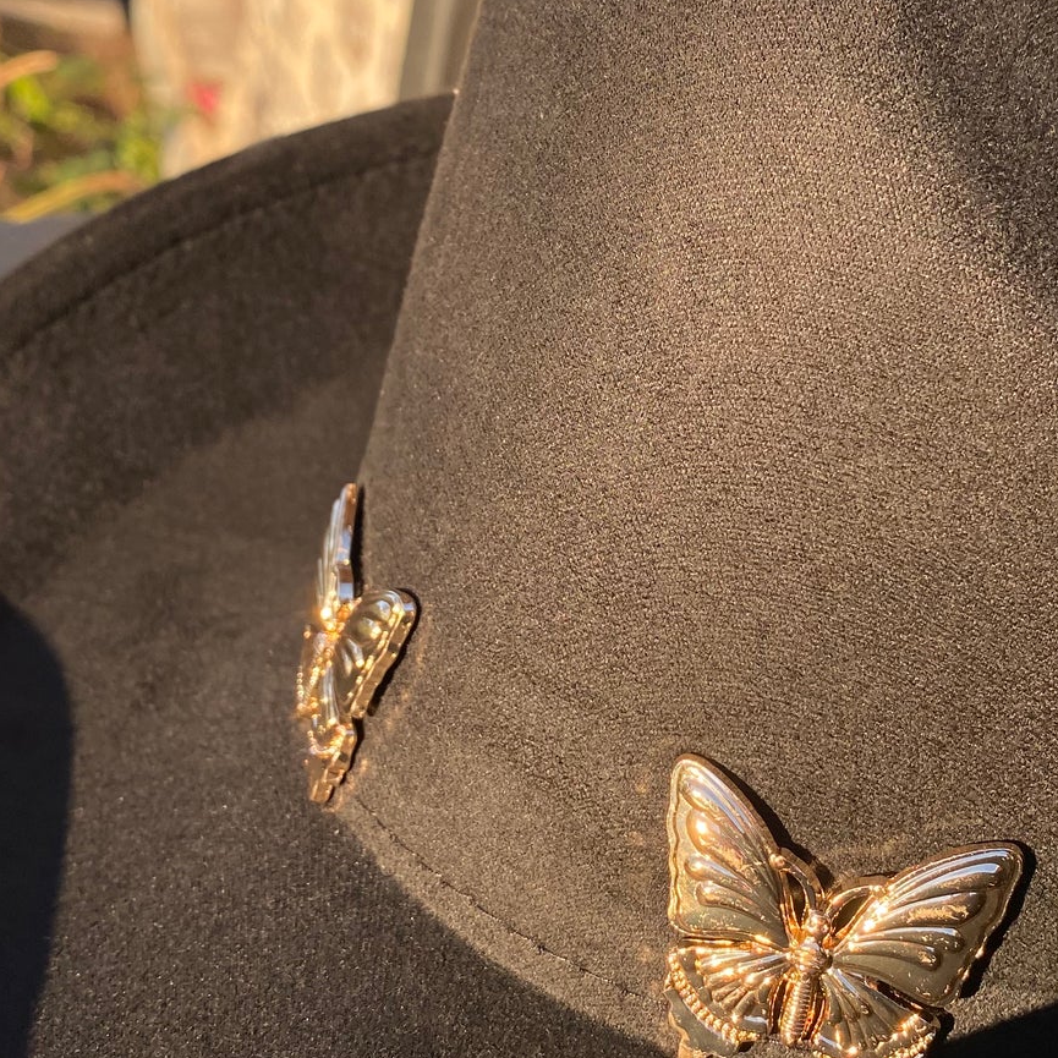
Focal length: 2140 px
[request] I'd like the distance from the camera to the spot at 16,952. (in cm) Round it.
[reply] 27cm.
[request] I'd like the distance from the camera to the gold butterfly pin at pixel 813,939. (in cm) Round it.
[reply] 24cm.
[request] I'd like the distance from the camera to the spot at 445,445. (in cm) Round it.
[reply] 27cm.
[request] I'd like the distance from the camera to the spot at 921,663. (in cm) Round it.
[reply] 23cm.
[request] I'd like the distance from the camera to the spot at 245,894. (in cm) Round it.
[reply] 27cm.
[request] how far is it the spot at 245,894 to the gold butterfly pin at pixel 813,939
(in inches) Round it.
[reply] 3in.
